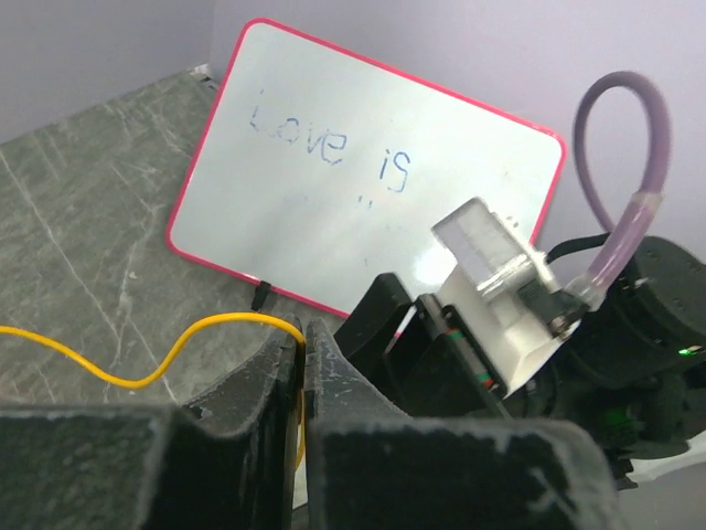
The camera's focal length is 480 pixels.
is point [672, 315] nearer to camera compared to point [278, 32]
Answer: yes
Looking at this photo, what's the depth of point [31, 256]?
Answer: about 503 mm
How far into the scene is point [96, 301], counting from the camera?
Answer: about 502 mm
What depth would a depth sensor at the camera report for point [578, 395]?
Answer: about 266 mm
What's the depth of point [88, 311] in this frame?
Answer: about 492 mm
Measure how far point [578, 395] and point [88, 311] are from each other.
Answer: about 466 mm
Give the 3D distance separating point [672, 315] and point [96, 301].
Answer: about 509 mm
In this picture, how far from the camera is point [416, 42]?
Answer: about 633 mm
